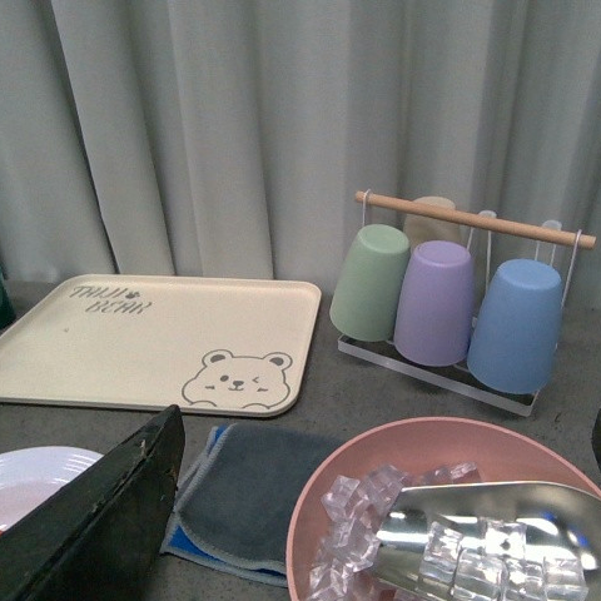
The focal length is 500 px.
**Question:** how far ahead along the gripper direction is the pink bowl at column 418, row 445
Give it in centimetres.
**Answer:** 18.9 centimetres

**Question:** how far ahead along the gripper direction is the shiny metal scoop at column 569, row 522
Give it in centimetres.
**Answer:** 10.8 centimetres

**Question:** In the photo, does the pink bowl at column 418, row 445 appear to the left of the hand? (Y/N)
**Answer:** N

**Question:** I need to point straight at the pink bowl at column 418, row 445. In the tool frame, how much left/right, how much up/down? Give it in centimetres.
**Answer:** right: 5.1 centimetres / down: 20.0 centimetres

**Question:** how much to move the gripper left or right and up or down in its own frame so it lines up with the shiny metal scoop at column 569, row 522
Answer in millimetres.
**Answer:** right: 124 millimetres / down: 179 millimetres

